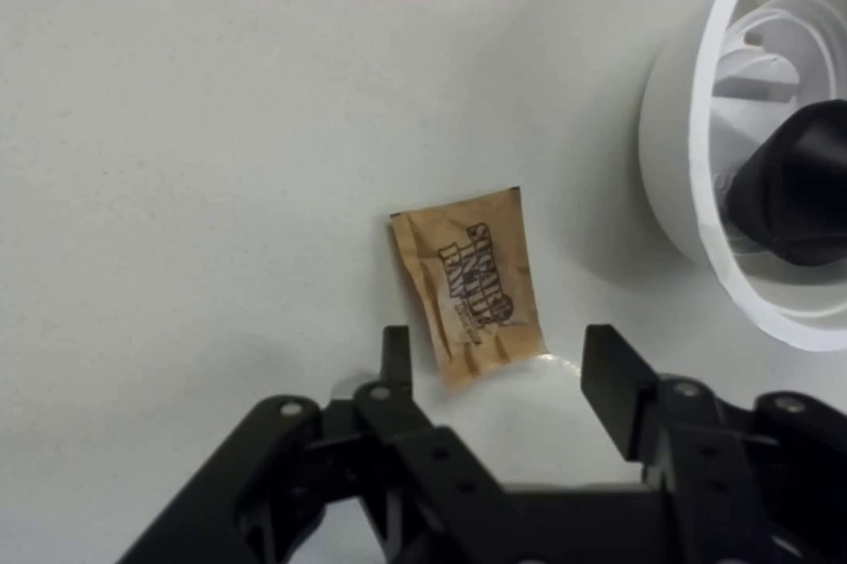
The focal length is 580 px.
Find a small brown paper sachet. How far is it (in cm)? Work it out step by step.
Pixel: (476, 287)
Endpoints: (452, 202), (490, 372)
Span in the image = √((490 − 452)² + (372 − 202)²) = 174 px
True span ≈ 6.2 cm
Distance = focal length × true span ÷ span in the image = 580 × 6.2 ÷ 174 = 20.7 cm
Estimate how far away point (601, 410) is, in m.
0.15
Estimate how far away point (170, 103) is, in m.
0.16
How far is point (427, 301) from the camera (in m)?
0.19
